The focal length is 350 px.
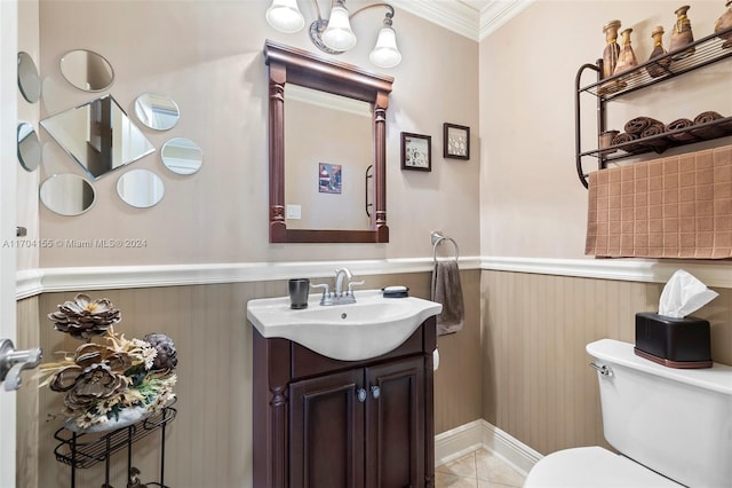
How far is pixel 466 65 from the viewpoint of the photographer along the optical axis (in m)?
2.04

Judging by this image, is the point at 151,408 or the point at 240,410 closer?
the point at 151,408

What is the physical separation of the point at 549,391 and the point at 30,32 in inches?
97.2

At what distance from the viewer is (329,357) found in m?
1.23

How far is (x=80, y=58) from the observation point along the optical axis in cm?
118

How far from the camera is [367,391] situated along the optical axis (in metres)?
1.30

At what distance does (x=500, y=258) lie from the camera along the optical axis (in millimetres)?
1957

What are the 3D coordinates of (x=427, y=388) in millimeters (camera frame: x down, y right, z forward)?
(607, 257, 1451)

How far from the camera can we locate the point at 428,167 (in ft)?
6.18

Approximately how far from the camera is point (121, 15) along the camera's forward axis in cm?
125

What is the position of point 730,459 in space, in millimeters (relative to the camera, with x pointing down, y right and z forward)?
(622, 1050, 998)

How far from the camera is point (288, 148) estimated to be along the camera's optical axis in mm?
1565

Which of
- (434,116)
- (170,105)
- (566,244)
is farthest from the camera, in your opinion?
(434,116)

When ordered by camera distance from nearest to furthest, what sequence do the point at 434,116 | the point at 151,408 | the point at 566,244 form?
1. the point at 151,408
2. the point at 566,244
3. the point at 434,116

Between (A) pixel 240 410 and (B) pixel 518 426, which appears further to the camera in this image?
(B) pixel 518 426

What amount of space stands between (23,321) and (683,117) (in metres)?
2.24

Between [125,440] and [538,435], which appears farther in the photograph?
[538,435]

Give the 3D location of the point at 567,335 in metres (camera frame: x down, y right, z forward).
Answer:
(0.43, 0.95, 1.63)

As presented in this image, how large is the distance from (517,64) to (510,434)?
2.01 meters

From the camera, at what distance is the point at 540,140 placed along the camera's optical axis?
5.72ft

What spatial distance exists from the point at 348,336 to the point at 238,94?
108 centimetres

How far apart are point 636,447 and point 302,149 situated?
5.65ft

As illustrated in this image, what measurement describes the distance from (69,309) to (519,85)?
215cm
